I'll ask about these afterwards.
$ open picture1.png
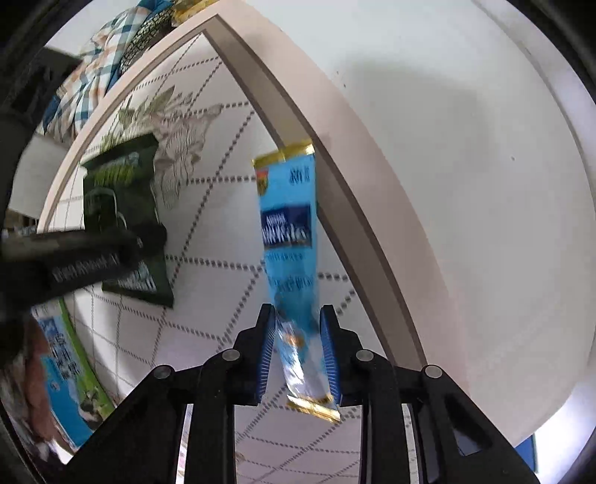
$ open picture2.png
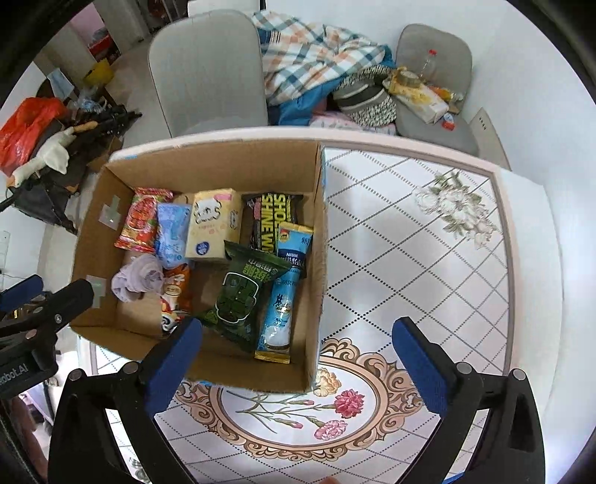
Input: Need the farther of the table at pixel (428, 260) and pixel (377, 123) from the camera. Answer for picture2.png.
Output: Pixel (377, 123)
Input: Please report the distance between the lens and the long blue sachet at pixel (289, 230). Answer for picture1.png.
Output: 101 mm
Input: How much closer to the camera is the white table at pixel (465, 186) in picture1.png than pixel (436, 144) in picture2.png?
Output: 564 mm
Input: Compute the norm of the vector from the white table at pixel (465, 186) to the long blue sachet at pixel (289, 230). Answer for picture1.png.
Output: 103 mm
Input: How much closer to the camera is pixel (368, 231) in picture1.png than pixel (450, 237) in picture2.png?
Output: 187 mm
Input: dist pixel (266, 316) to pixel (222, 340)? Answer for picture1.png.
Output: 56 mm
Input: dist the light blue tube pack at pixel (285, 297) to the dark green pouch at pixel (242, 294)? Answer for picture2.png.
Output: 49 mm
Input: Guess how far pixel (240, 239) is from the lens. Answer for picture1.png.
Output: 128 mm
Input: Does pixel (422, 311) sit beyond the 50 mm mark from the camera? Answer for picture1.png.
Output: Yes
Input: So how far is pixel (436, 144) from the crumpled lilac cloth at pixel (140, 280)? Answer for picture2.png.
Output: 937 mm
